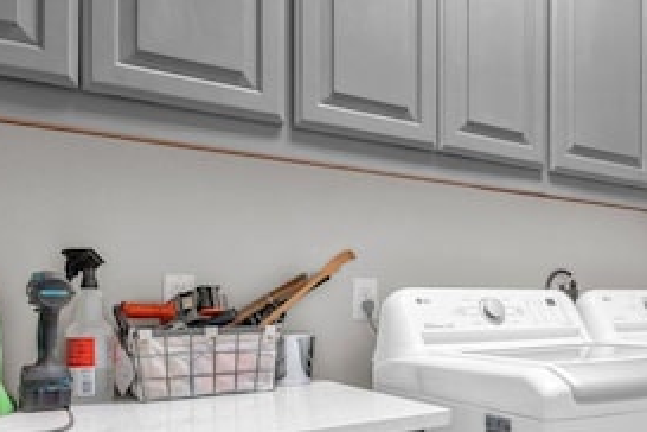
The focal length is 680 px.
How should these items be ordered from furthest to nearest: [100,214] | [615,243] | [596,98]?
[615,243]
[596,98]
[100,214]

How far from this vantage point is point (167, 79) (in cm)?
147

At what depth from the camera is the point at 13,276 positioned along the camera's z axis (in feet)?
5.26

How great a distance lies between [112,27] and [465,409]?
3.25 ft

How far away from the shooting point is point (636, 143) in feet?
6.79

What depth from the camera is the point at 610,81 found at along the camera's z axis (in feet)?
6.71

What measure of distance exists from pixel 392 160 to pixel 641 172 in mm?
920

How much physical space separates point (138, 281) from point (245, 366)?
334mm

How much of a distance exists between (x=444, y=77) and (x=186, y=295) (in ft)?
2.73

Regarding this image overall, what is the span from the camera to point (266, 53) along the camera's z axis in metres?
1.55

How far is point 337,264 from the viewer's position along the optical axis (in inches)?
73.5

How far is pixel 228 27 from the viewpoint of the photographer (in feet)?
5.00

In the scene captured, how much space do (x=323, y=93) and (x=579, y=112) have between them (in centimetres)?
84

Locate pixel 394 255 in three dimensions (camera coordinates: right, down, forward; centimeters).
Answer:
(22, 12, 203)

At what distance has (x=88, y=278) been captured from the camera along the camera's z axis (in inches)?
62.5

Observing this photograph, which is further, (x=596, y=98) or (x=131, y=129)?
(x=596, y=98)

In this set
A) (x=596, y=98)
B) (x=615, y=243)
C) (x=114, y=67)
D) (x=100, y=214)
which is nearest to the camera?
(x=114, y=67)

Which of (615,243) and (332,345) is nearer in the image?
(332,345)

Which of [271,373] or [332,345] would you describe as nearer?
[271,373]

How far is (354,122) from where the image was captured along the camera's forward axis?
1620 millimetres

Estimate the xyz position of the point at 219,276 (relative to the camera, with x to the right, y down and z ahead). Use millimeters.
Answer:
(-249, 161, 1794)

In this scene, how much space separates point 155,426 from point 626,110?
1.66 m

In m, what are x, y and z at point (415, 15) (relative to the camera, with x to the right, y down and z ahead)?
(0.24, -0.48, 1.73)
